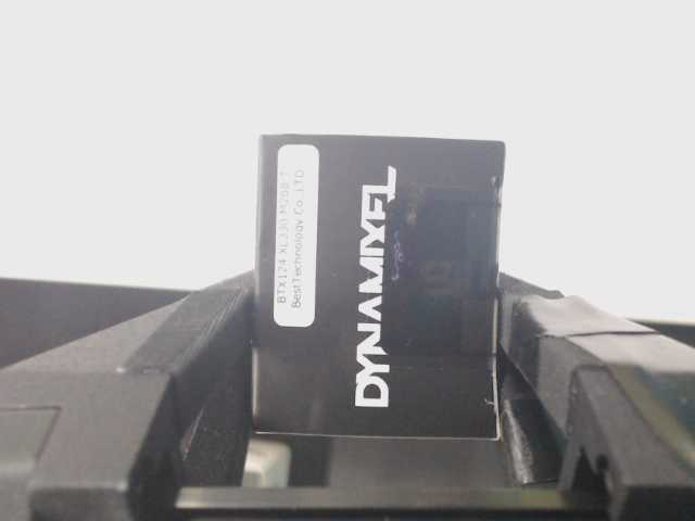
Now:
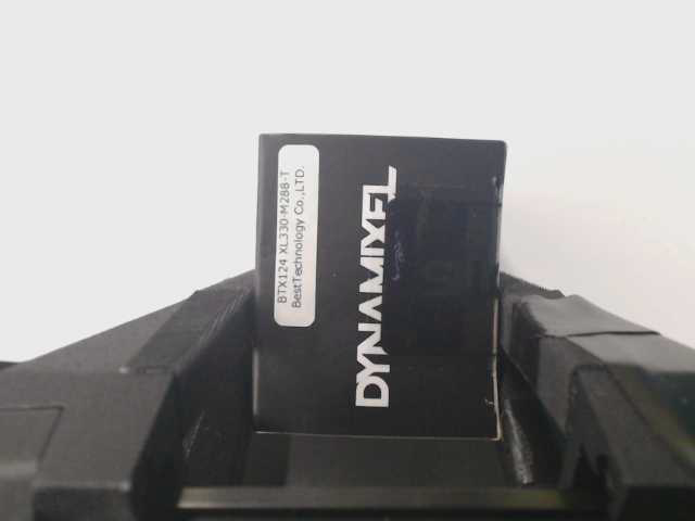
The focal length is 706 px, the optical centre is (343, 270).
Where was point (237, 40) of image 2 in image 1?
out of view
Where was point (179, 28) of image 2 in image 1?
out of view
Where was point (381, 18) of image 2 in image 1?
out of view
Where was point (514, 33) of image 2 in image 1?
out of view
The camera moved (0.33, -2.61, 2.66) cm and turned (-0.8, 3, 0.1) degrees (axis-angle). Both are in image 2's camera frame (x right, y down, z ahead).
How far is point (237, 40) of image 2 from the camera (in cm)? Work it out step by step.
Same point in image 1: out of view, so can't triangulate
Depth by eye ~ 20.1 cm
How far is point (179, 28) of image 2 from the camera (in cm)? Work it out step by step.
Same point in image 1: out of view, so can't triangulate
Depth by eye ~ 20.2 cm
